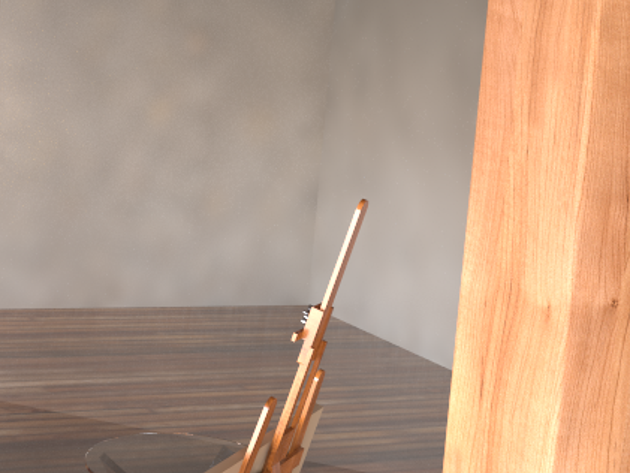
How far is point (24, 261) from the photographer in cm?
1119

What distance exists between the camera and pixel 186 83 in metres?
11.6

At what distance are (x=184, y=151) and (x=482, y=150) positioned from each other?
374 inches

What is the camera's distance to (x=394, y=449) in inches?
333

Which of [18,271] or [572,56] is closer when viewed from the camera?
[572,56]

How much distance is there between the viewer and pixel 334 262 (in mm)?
12239

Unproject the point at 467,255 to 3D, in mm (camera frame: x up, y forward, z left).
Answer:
(-31, 2413, -271)

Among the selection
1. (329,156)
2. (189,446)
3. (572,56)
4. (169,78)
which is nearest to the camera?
(572,56)

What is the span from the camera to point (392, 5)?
11409 millimetres

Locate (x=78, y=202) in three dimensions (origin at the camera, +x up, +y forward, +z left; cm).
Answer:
(29, 1134, 204)

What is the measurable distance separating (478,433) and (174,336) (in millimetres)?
8598

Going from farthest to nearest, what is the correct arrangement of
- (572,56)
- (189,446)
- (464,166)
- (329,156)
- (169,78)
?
(329,156), (169,78), (464,166), (189,446), (572,56)

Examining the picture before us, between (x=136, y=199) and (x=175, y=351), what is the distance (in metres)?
1.79

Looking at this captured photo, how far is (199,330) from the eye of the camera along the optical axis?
36.6ft

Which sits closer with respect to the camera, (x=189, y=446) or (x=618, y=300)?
(x=618, y=300)

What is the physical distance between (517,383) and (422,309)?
28.7ft

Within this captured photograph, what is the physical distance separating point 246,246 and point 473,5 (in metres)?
3.23

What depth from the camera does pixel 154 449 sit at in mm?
5012

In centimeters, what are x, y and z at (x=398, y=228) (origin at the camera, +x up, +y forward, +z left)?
(8, 1133, -70)

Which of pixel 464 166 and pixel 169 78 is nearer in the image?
pixel 464 166

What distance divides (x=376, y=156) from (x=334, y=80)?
103 cm

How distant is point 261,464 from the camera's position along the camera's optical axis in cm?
312

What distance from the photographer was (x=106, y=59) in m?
11.2
